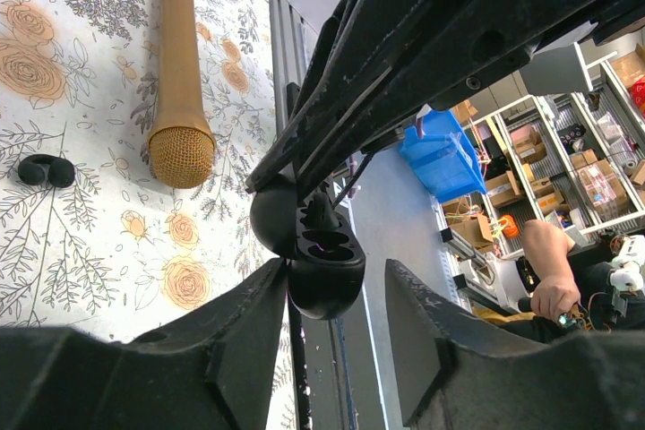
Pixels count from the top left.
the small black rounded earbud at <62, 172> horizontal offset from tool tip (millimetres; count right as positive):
-163
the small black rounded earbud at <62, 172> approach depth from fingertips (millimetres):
85
